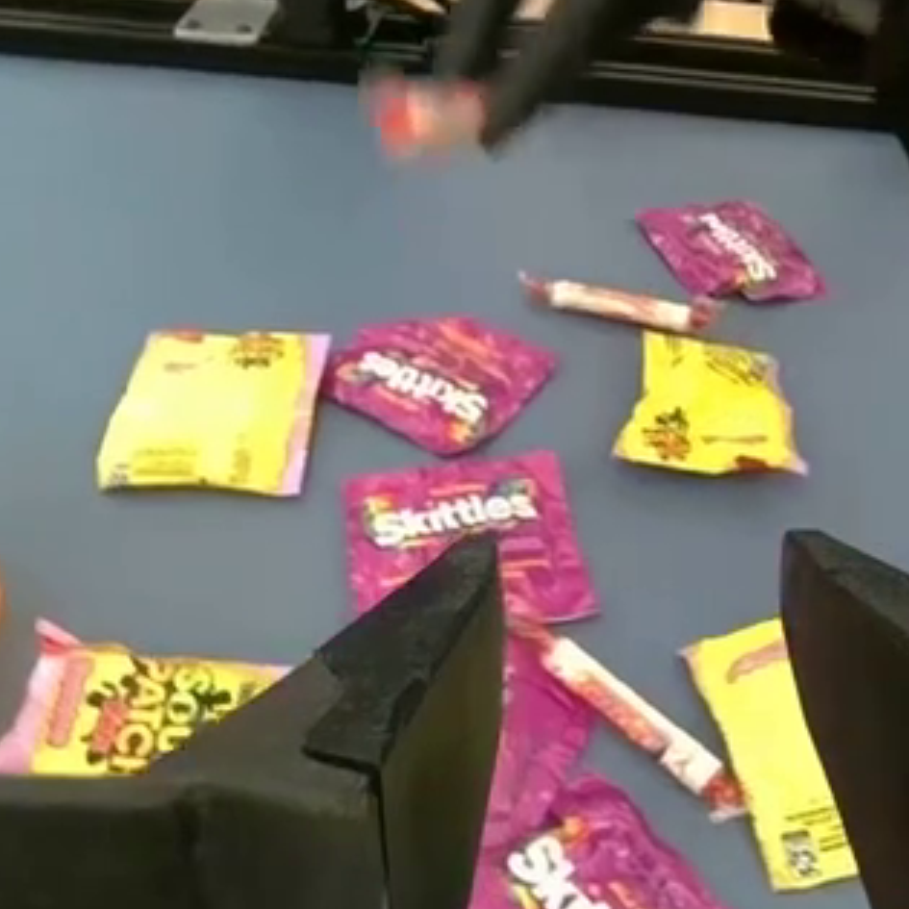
width (the yellow packet at (212, 416))	8 cm
